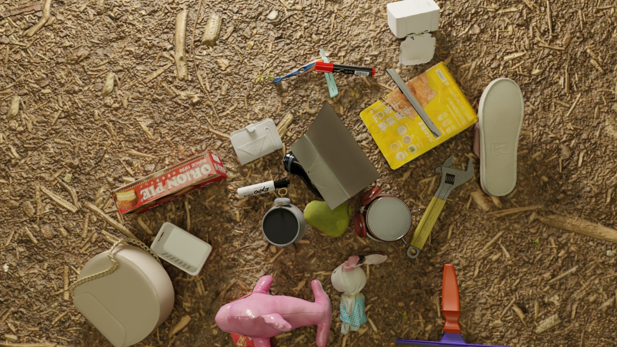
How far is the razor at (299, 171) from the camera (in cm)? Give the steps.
Edges: (288, 152), (321, 198)
Real span across the view: about 13.6 cm
Apparent span = sqrt((321 - 288)^2 + (198 - 152)^2) = 57 px
Focal length: about 440 px
Distance from the camera = focal length * real span / apparent span = 440 * 13.6 / 57 = 105.0 cm
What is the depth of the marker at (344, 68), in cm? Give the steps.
Edges: (314, 66), (375, 71)
Real span across the view: about 14.9 cm
Apparent span = sqrt((375 - 314)^2 + (71 - 66)^2) = 61 px
Distance from the camera = focal length * real span / apparent span = 440 * 14.9 / 61 = 107.5 cm
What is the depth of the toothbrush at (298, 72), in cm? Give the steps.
Edges: (274, 83), (323, 61)
Real span across the view: about 13.2 cm
Apparent span = sqrt((323 - 274)^2 + (83 - 61)^2) = 54 px
Distance from the camera = focal length * real span / apparent span = 440 * 13.2 / 54 = 107.6 cm
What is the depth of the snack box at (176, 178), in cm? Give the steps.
Edges: (116, 206), (222, 162)
Real span across the view: about 26.5 cm
Apparent span = sqrt((222 - 116)^2 + (206 - 162)^2) = 115 px
Distance from the camera = focal length * real span / apparent span = 440 * 26.5 / 115 = 101.4 cm
